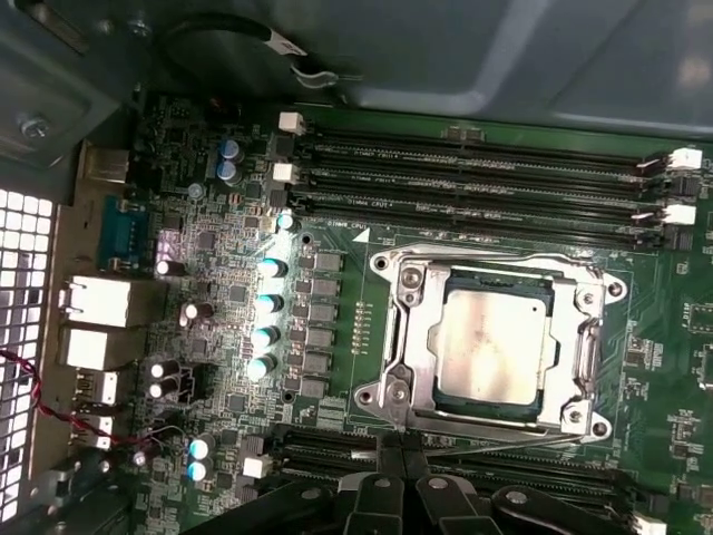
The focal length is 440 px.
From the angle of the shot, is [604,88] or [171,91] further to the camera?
[171,91]

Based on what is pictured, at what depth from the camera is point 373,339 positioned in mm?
183

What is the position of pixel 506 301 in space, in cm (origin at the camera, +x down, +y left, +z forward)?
(1.0, -5.9, 17.1)

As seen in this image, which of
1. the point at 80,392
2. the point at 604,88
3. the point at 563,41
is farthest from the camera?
the point at 80,392

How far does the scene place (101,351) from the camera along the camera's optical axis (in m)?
0.163

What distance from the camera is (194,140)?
191 mm

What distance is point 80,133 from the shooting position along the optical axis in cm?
14.1

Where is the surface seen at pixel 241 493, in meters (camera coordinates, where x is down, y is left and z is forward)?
(0.088, 0.046, 0.178)

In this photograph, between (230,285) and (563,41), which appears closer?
(563,41)

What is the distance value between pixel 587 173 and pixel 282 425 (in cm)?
16.1

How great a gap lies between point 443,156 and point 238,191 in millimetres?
87

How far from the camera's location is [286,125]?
0.554ft

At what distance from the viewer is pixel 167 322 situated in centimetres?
19.0

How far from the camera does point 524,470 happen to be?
6.88 inches

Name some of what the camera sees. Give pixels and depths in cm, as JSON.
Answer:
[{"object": "cpu cover", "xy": [414, 333], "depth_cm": 17.6}]

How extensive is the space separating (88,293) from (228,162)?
0.073m

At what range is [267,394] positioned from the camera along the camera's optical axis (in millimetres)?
186

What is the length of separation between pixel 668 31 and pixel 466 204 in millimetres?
83
